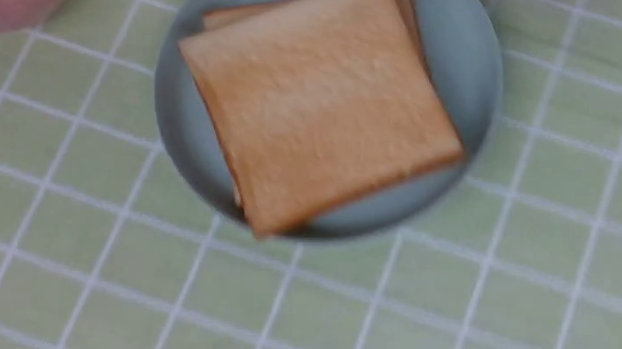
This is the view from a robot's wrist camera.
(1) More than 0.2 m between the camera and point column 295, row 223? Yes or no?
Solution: yes
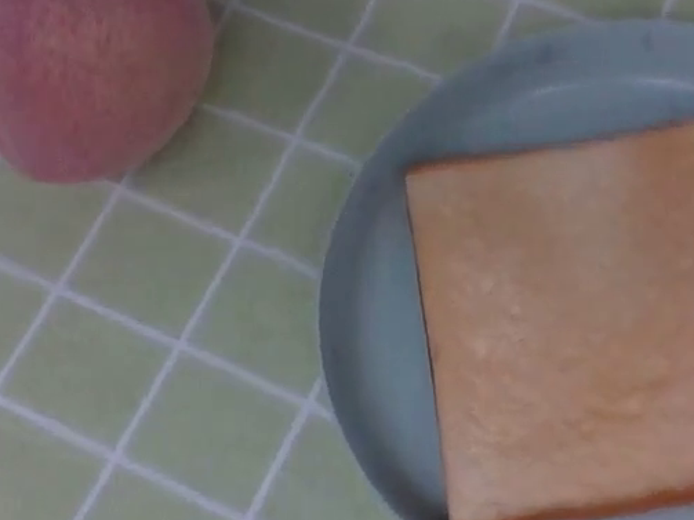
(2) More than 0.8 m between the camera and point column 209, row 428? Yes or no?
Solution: no
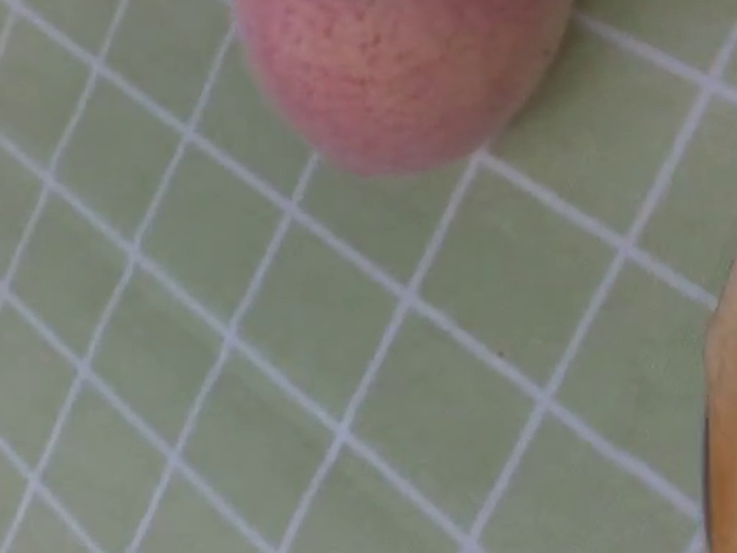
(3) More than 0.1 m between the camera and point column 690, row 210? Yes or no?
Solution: yes
